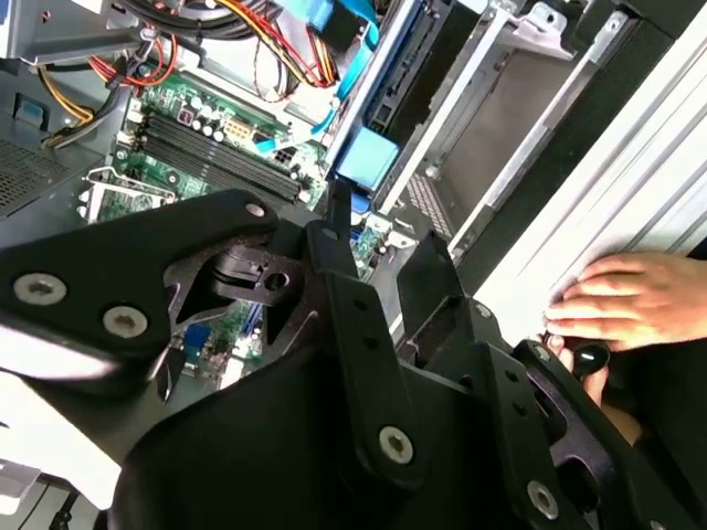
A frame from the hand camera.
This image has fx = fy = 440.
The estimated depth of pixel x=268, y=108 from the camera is 34.9 centimeters.
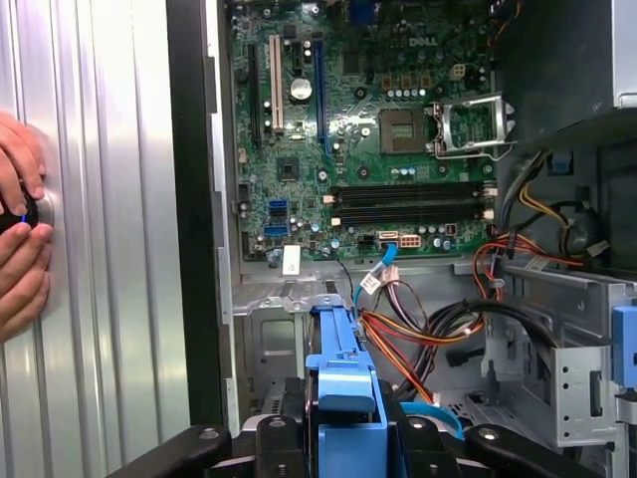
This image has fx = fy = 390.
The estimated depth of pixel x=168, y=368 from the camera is 39.9 centimeters.
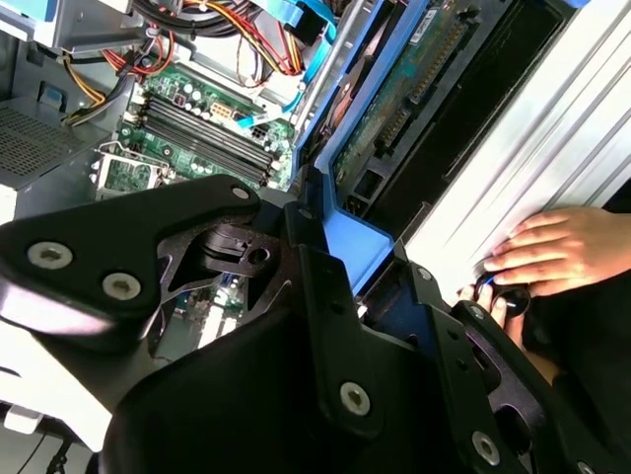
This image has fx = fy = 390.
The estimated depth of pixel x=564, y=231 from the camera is 43.1 centimeters.
